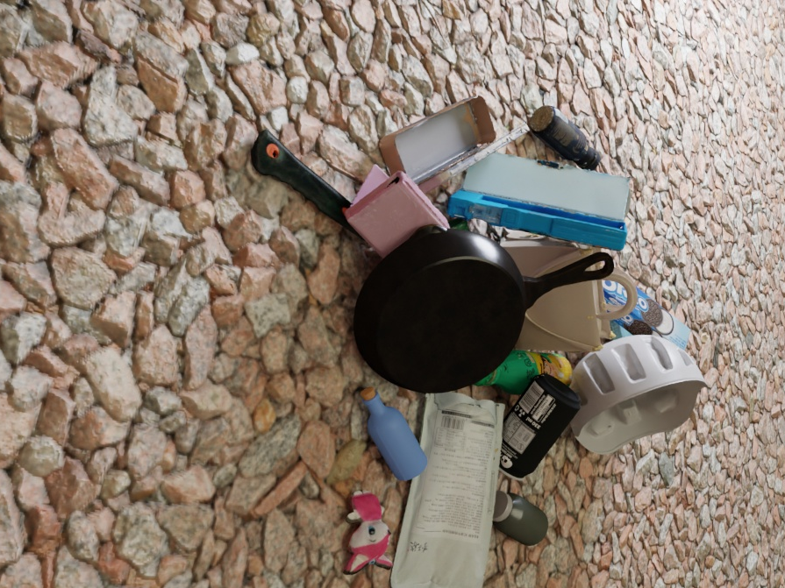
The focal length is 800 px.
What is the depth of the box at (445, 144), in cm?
111.1
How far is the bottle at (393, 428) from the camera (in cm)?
101.4
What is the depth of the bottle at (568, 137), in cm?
135.1
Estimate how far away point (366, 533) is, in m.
0.960
